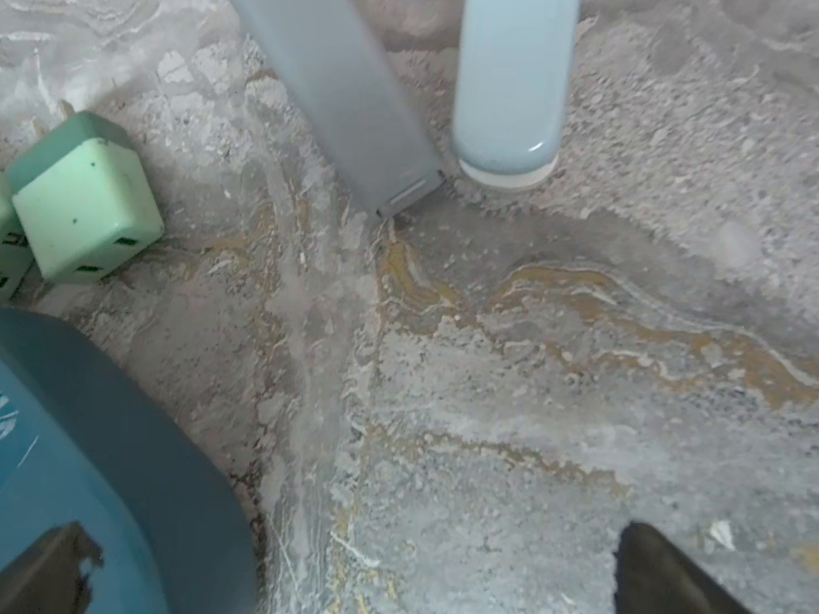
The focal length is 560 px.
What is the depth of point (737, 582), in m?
0.144
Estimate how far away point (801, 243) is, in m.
0.149
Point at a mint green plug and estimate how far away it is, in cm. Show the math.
Pixel: (78, 182)
Edges: (22, 223), (144, 174)
Size in the image = √((144 − 22)² + (223 − 174)²) = 131 px
Physical size ≈ 4.4 cm
Depth = focal length × physical size / size in the image = 560 × 4.4 / 131 = 18.8 cm
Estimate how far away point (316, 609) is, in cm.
17.4
